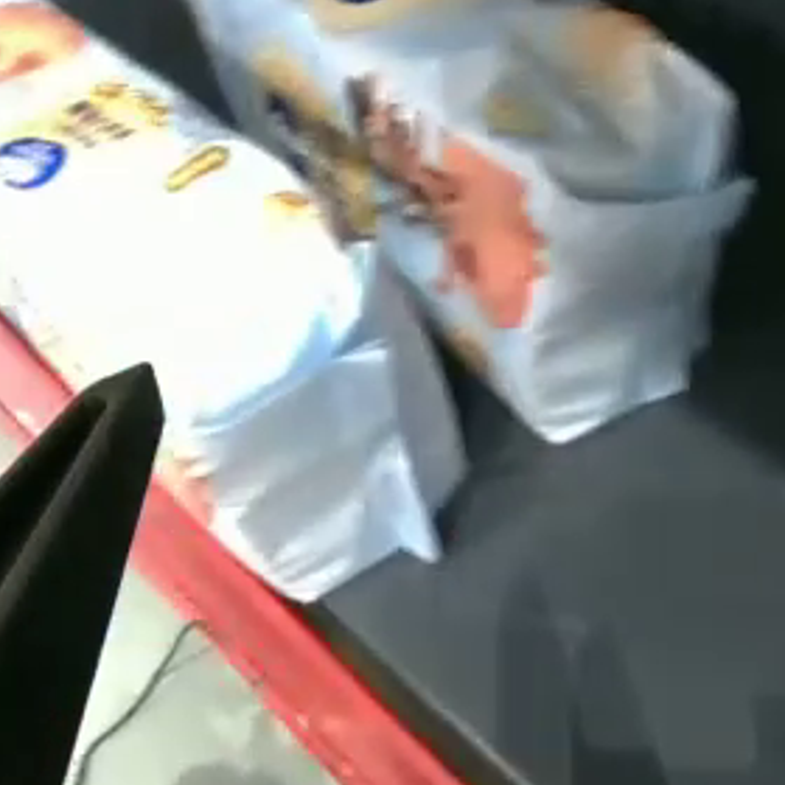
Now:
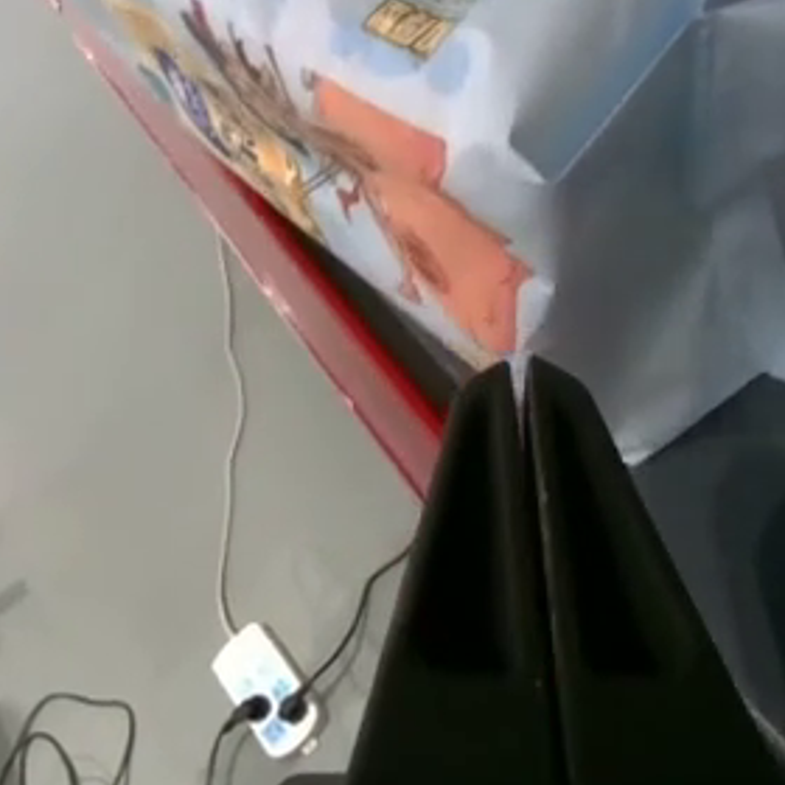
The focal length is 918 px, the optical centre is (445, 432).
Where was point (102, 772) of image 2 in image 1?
out of view
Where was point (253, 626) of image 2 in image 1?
out of view
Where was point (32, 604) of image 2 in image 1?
out of view
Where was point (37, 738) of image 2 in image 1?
out of view
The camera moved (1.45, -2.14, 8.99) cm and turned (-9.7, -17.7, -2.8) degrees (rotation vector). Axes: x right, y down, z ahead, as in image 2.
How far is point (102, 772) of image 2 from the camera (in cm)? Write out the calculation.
In image 1: out of view, so can't triangulate
Depth ≈ 131.2 cm
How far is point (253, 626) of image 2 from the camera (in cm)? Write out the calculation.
In image 1: out of view, so can't triangulate
Depth ≈ 127.5 cm
